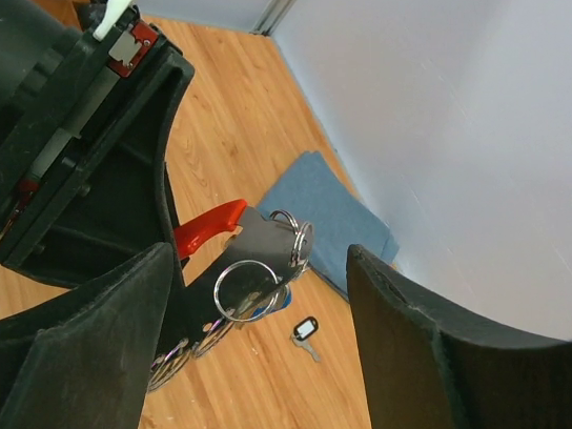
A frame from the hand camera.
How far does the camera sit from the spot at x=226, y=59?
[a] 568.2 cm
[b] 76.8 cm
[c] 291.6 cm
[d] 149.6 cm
b
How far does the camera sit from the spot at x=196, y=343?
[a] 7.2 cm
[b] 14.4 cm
b
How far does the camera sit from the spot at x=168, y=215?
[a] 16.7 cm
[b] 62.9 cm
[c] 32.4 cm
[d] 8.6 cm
a
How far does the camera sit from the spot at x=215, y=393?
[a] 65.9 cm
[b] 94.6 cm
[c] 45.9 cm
c
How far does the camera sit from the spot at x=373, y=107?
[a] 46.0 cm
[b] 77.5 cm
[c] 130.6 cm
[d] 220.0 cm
b
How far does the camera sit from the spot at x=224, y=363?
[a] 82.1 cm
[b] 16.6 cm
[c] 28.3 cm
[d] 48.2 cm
d
